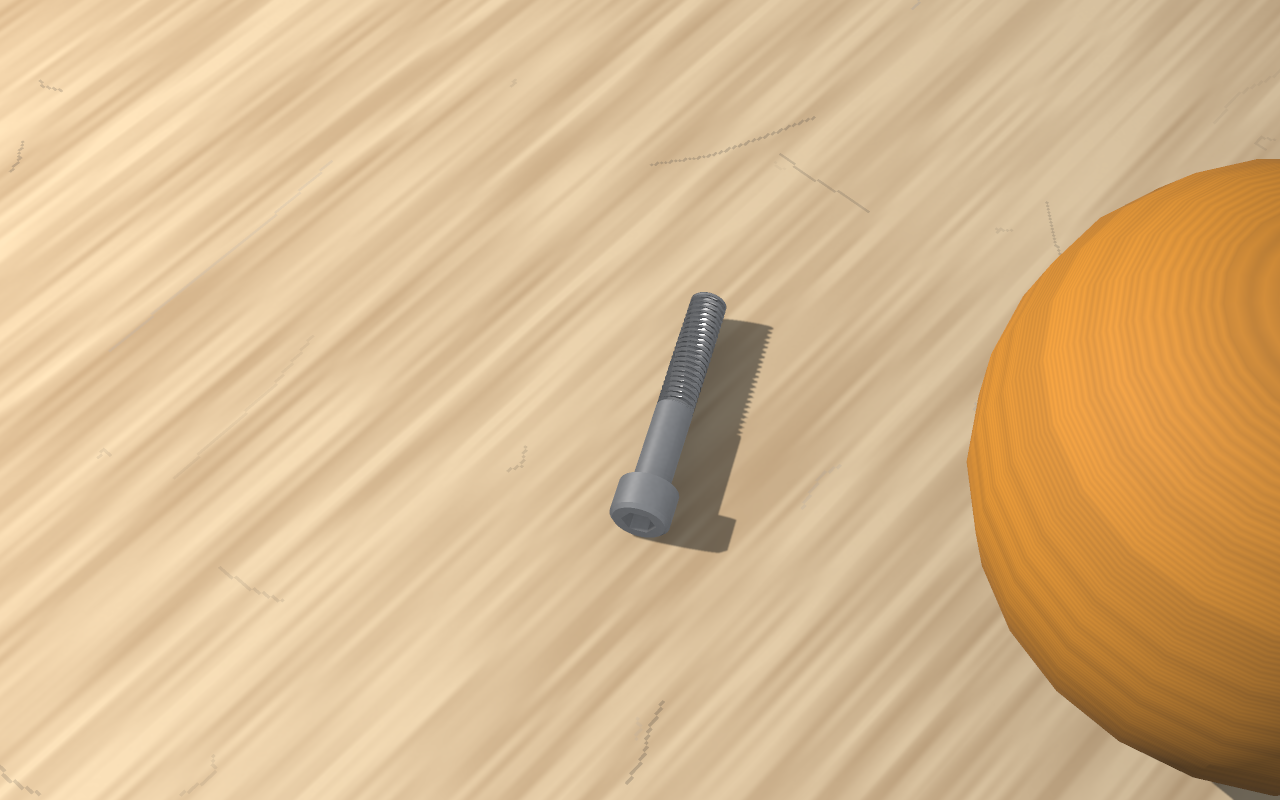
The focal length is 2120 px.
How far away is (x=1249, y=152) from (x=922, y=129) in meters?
0.06

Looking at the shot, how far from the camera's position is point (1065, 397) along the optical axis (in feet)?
0.85

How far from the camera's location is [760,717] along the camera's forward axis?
0.990ft

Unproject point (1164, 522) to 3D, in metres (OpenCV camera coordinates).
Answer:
(0.061, 0.014, 0.248)

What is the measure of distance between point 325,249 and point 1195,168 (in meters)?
0.15

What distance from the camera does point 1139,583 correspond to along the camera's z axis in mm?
251

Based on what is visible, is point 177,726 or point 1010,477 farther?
point 177,726

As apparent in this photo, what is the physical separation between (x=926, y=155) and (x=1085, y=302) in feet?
0.33

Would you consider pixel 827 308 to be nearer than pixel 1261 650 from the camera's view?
No

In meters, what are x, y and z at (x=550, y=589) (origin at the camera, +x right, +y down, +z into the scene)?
(-0.013, 0.028, 0.312)

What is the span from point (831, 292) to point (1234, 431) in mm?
107

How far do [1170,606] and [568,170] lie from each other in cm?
14.3

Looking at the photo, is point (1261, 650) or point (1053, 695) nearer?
point (1261, 650)

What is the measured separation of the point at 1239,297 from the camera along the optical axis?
25.1 cm

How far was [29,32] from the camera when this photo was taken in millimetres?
367

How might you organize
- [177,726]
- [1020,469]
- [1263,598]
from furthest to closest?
[177,726], [1020,469], [1263,598]

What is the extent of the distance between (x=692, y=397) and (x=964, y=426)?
43 mm

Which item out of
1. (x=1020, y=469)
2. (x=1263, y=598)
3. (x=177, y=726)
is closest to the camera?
(x=1263, y=598)

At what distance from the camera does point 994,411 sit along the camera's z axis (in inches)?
10.76

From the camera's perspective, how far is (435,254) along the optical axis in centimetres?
34.4

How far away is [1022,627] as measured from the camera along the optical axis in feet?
0.90

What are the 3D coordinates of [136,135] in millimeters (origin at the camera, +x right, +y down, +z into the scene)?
(-84, -44, 355)

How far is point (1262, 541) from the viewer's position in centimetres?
24.3
